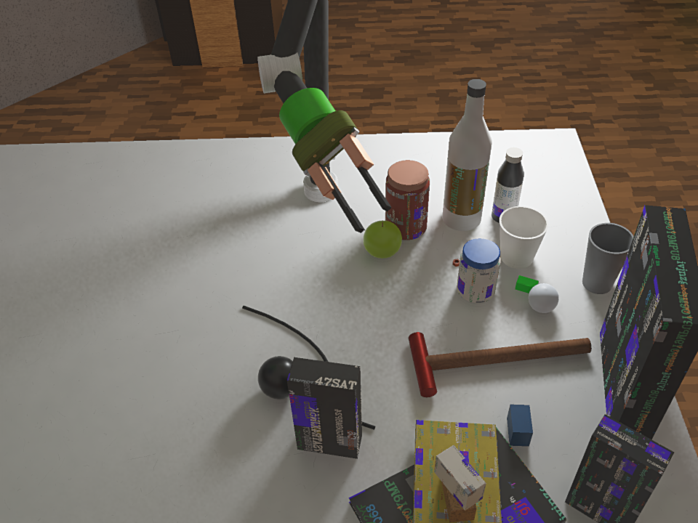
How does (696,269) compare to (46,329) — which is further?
(46,329)

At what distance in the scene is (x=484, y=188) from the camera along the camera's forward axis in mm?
1360

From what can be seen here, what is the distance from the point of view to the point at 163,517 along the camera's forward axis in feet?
3.390

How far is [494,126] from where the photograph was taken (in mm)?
2833

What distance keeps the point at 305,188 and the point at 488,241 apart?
40.6cm

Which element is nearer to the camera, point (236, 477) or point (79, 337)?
point (236, 477)

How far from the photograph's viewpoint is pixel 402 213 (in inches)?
52.99

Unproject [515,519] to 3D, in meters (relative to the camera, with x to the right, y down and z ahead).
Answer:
(0.226, 0.351, 1.004)

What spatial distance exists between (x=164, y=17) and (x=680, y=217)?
2.529 metres

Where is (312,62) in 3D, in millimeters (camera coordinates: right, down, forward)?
(-60, -326, 1213)

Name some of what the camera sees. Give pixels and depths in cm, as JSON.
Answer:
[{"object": "cup", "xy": [603, 261], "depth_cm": 122.8}, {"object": "jar", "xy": [408, 197], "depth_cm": 131.6}]

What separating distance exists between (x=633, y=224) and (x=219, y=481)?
182.9 centimetres

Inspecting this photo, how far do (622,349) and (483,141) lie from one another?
425 millimetres

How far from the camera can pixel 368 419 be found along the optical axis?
3.719ft

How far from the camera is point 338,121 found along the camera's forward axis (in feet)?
3.276

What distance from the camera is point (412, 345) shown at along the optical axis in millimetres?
1202

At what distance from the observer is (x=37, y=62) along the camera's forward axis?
300.4 cm

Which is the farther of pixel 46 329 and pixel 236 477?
pixel 46 329
